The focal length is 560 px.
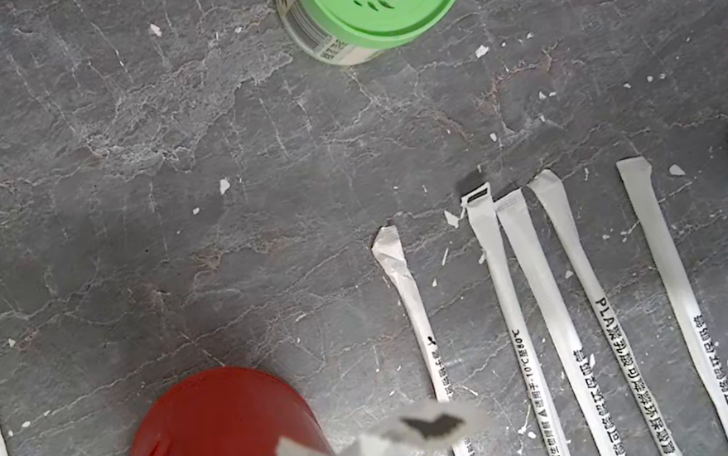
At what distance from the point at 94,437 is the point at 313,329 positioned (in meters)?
0.108

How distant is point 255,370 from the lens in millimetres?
250

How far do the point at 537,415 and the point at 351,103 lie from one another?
172 millimetres

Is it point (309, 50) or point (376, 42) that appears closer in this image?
point (376, 42)

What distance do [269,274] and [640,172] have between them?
0.192 metres

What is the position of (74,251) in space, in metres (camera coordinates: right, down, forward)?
(-0.125, 0.009, 0.221)

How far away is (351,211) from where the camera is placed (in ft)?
0.865

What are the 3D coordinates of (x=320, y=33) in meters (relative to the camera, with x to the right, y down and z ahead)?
(-0.019, -0.071, 0.222)

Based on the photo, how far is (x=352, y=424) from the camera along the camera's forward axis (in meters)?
0.267

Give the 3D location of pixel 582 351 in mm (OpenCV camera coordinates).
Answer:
(107, 59, 308)

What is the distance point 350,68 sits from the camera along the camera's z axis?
26.2 cm

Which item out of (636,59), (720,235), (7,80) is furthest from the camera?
(720,235)

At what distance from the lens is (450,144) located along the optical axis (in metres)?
0.280

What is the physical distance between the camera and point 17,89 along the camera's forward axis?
0.212 m

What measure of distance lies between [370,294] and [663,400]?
0.565 feet

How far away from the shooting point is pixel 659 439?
321 millimetres

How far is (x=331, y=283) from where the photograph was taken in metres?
0.262

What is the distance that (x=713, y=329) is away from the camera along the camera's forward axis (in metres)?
0.335

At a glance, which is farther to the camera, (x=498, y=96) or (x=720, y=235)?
(x=720, y=235)

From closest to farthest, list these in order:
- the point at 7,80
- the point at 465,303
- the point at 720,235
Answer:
the point at 7,80, the point at 465,303, the point at 720,235

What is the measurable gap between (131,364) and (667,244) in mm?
270

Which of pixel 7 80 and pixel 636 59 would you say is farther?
pixel 636 59

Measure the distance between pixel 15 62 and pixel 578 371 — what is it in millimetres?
296
